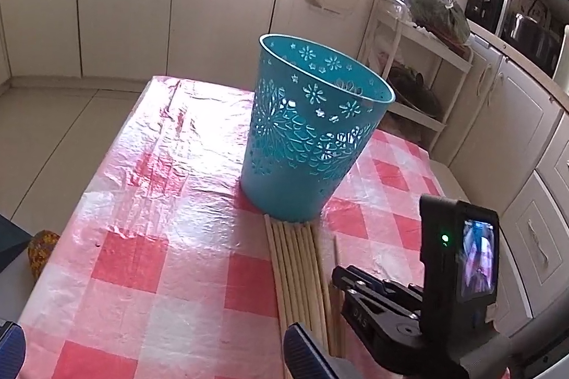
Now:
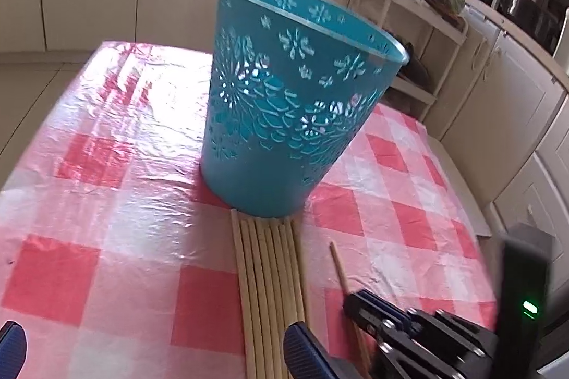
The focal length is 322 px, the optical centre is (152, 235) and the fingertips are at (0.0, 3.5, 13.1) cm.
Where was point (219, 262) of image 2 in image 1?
[257, 252]
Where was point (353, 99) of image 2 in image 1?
[353, 131]
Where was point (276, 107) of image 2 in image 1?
[300, 137]
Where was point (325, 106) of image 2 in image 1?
[333, 136]
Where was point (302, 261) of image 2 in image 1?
[320, 255]
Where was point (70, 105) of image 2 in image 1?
[134, 129]
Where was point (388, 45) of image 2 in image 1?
[384, 87]
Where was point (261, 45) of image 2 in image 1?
[290, 93]
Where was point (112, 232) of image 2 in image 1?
[177, 228]
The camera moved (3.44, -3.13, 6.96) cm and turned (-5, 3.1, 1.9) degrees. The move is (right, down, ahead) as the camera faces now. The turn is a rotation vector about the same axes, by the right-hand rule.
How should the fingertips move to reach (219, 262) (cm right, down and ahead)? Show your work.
Same point in image 1: (257, 252)
Lens distortion: small
Corrected for the turn = (257, 252) rotated by (5, -3.1, -1.9) degrees = (238, 221)
Shift in y = 221 - 262 = -41 px
Pixels from centre = 221 - 235 = -14 px
Depth = (focal length * move down - pixels from centre * move ahead) / shift = (322 * (-3.13) - (-14) * 6.96) / (-41) = (-1007.86 - (-97.44)) / (-41) = -910.42 / (-41) = 22.2 cm
Right of the camera = (x - centre x) * depth / focal length = (219 - 152) * 22.2 / 322 = 4.6 cm
Down from the camera = (y - centre y) * depth / focal length = (262 - 235) * 22.2 / 322 = 1.9 cm
From the fingertips = (right, down, depth) - fingertips = (4.6, 1.9, 22.2) - (0.0, 3.5, 13.1) = (4.6, -1.6, 9.1) cm
If I closed now, would that point be between the fingertips? no
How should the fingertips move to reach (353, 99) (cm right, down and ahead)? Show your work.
Same point in image 1: (353, 131)
Lens distortion: too large to triangulate
Depth ≈ 13.9 cm
Right of the camera ≈ 11.0 cm
Down from the camera ≈ -7.4 cm
From the fingertips = (right, down, depth) - fingertips = (11.0, -7.4, 13.9) - (0.0, 3.5, 13.1) = (11.0, -10.9, 0.8) cm
If I closed now, would that point be between the fingertips? no
